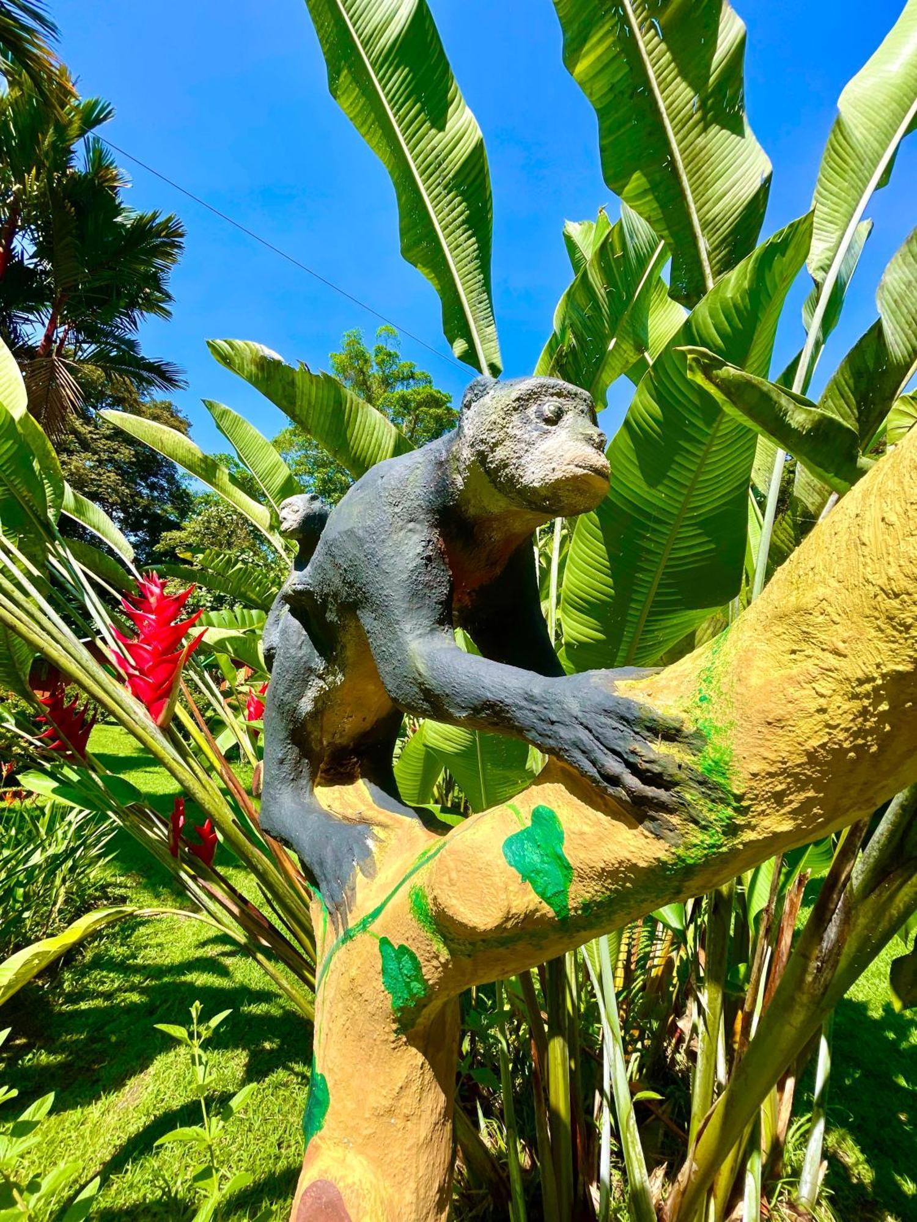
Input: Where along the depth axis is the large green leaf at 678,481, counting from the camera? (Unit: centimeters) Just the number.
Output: 144
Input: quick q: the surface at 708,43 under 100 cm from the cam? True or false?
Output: False.
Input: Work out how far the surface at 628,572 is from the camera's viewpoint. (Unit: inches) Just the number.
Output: 61
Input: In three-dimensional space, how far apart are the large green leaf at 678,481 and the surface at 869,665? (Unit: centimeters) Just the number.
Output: 70
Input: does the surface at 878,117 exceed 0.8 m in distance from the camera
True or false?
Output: True.
